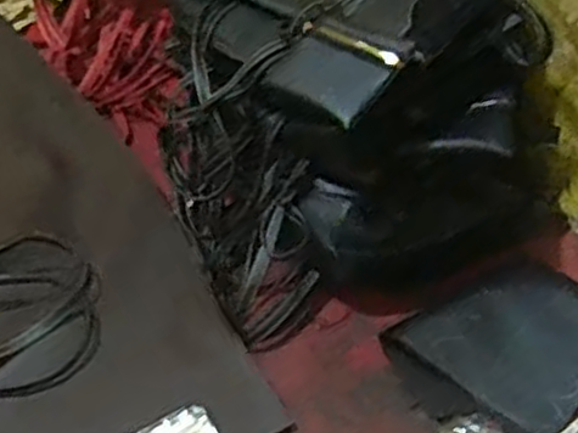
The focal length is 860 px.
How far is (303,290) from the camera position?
98.1 centimetres

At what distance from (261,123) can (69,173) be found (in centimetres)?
37.4

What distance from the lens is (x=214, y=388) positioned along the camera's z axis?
3.023 feet

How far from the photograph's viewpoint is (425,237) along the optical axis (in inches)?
35.48

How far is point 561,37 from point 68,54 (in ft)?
2.608

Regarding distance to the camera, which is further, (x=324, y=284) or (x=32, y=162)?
(x=32, y=162)

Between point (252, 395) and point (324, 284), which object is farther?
point (324, 284)

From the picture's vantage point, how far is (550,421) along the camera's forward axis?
2.799 ft

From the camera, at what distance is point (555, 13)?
3.078 ft

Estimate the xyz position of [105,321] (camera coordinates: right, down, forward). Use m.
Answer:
(-0.208, 0.120, 0.980)

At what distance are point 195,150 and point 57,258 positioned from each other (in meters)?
0.227

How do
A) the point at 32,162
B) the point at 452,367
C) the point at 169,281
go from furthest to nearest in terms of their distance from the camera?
the point at 32,162
the point at 169,281
the point at 452,367

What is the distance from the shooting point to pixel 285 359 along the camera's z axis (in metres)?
0.968

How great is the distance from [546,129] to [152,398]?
0.564m

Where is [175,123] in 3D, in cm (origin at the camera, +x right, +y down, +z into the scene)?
(-12.7, -10.4, 96.6)

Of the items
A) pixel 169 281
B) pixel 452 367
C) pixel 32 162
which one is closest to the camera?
pixel 452 367

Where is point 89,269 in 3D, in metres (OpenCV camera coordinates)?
(-0.236, 0.063, 1.025)

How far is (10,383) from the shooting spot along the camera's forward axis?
938mm

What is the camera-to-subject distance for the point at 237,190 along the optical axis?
3.149 feet

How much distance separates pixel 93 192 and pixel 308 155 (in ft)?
1.144

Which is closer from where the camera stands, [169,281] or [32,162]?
[169,281]

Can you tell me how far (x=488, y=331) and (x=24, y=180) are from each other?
26.75 inches

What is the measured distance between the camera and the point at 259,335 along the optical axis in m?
0.973
